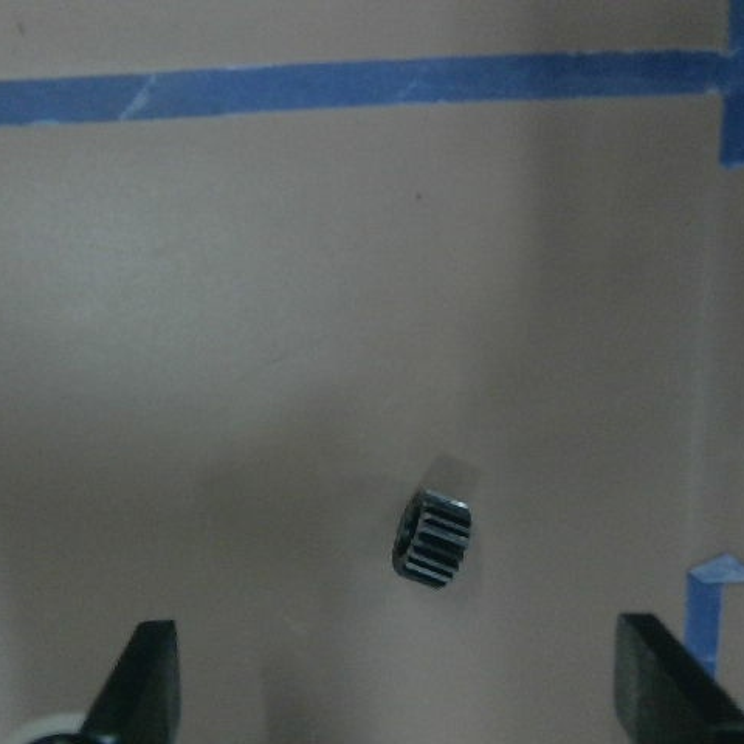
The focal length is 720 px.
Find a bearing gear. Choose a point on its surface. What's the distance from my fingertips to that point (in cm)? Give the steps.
Where the fingertips would meet: at (391, 632), depth: about 16.0 cm
Bearing gear: at (434, 537), depth: about 18.0 cm
Ahead = object depth - fingertip depth = 18.0 - 16.0 = 2.0 cm
Right of the fingertips: about 1.2 cm
Down from the fingertips: about -1.7 cm
Distance = sqrt(ahead^2 + right^2 + down^2) = sqrt(2.0^2 + 1.2^2 + (-1.7)^2) = 2.9 cm
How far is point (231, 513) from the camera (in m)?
0.19
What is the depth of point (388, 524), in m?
0.19
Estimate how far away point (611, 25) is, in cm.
16.4
